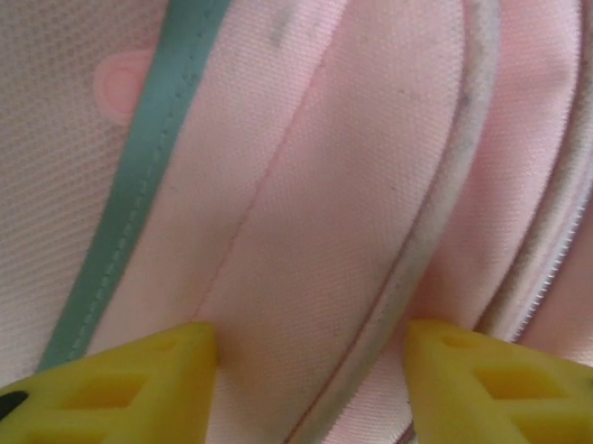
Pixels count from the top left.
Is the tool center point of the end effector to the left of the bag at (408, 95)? yes
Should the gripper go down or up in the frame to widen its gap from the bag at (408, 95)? down
